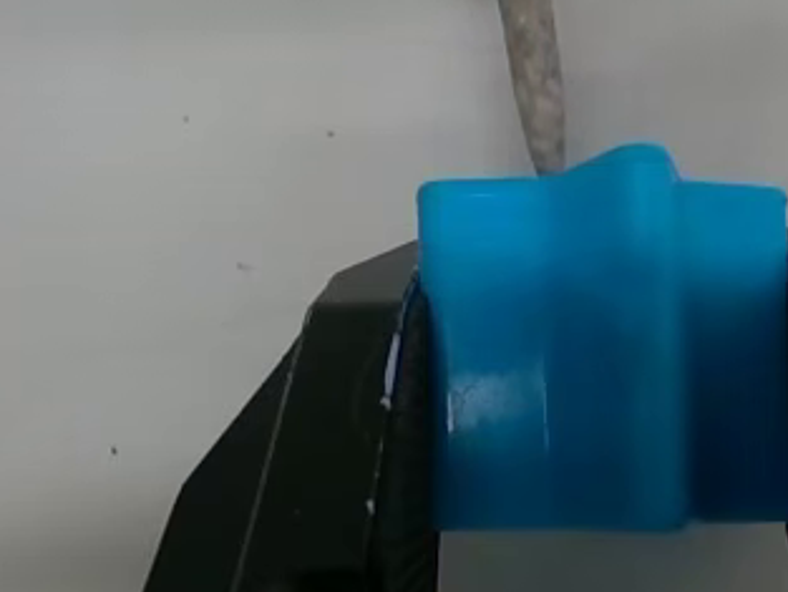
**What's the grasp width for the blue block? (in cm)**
2.8 centimeters

